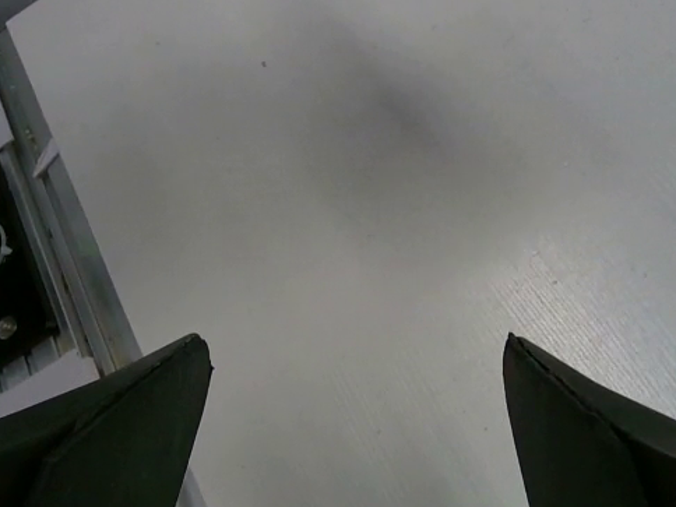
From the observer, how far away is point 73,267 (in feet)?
1.628

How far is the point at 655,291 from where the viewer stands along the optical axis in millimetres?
345

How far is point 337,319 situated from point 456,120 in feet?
0.594

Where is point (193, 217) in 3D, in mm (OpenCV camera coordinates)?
(-121, -30, 473)

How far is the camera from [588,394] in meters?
0.096

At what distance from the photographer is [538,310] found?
364 mm

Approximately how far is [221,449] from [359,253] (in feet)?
0.578

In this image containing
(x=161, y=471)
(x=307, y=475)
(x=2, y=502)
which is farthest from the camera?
(x=307, y=475)

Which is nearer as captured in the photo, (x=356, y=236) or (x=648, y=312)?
(x=648, y=312)

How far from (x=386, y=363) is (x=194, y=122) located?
0.282 meters

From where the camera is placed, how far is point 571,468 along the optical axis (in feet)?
0.305

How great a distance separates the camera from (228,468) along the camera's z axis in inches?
15.38

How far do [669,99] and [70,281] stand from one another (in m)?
0.504

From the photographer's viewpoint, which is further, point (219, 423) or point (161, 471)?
point (219, 423)

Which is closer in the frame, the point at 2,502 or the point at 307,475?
the point at 2,502

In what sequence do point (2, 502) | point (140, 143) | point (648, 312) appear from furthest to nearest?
point (140, 143) → point (648, 312) → point (2, 502)

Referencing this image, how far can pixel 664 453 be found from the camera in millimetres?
68

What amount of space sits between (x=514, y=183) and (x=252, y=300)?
0.218 m

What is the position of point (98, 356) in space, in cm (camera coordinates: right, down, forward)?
(-19.5, 8.5, 45.6)

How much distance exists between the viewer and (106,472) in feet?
0.315

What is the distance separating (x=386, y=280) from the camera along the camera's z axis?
15.89 inches

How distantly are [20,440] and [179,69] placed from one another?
507mm

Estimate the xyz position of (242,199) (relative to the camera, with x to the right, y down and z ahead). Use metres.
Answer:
(-0.079, -0.044, 0.465)
